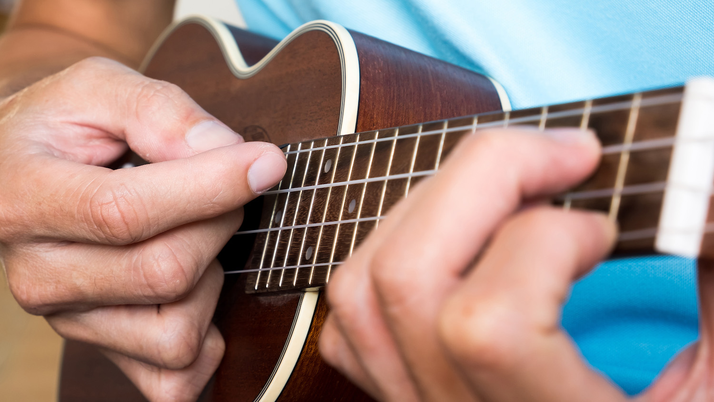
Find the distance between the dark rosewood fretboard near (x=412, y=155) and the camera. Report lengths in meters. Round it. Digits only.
0.32
